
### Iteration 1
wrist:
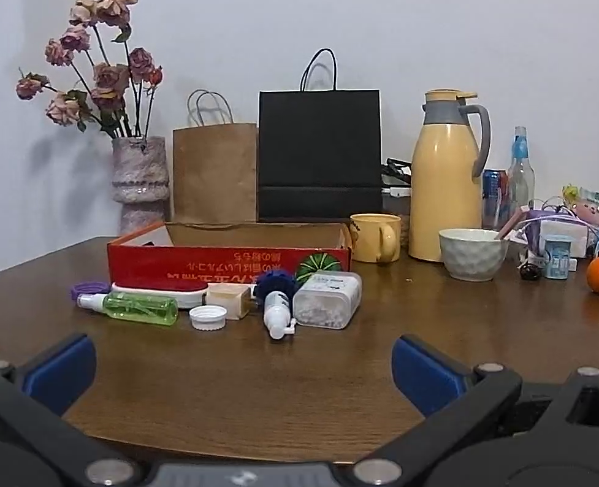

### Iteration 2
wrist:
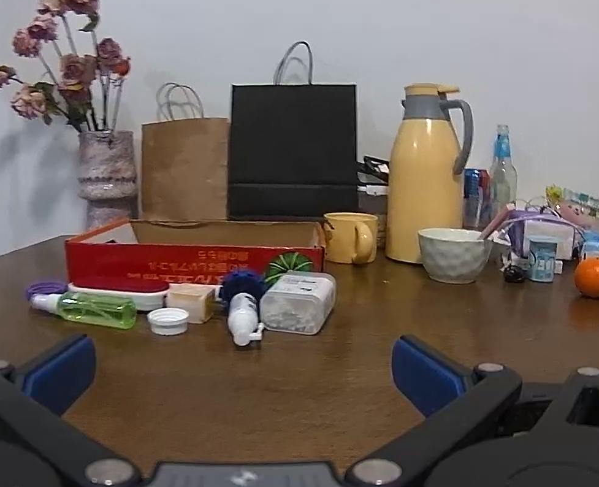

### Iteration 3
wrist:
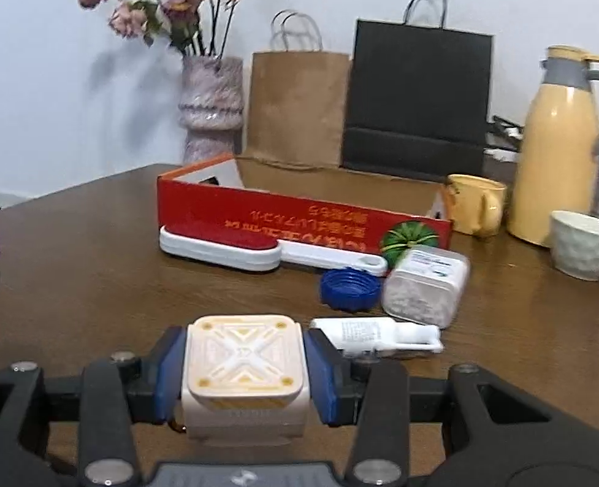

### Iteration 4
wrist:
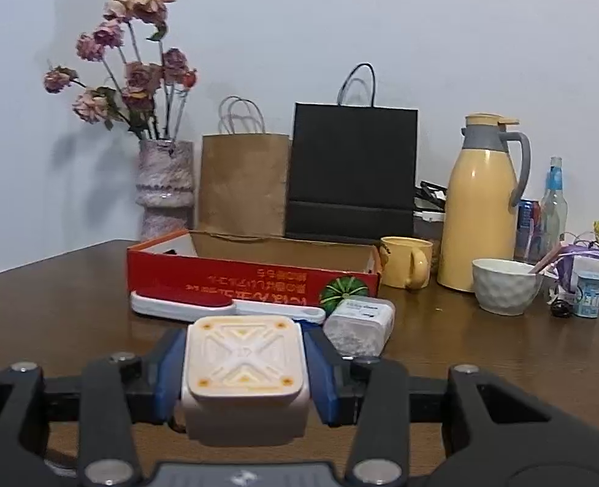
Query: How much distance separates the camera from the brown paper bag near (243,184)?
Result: roughly 37.8 in
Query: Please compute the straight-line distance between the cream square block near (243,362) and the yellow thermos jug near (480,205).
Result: roughly 27.6 in
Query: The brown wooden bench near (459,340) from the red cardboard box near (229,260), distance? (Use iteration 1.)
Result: roughly 11.7 in
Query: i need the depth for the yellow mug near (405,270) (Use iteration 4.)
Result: roughly 29.8 in
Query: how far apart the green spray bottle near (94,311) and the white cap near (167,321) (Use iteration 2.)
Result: roughly 3.3 in
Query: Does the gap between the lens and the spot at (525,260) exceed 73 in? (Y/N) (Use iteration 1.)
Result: N
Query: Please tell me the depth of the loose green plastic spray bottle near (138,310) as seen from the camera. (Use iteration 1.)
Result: roughly 19.2 in
